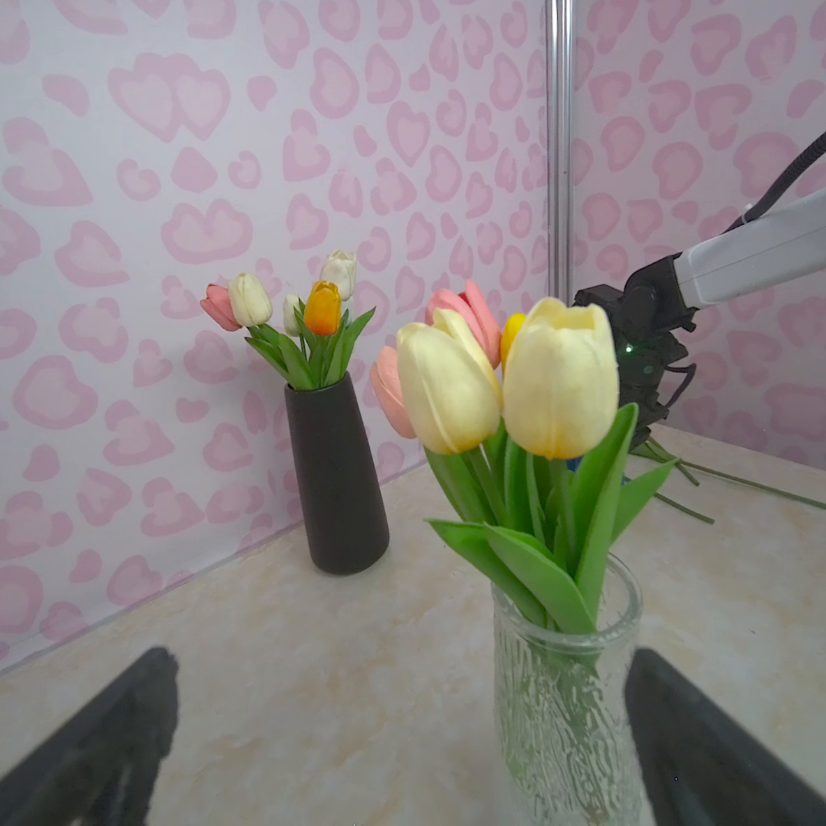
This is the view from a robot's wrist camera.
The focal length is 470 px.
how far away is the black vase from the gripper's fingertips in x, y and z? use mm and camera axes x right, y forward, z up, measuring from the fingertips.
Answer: (-66, 397, 9)
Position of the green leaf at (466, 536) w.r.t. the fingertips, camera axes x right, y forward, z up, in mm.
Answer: (26, 70, 8)
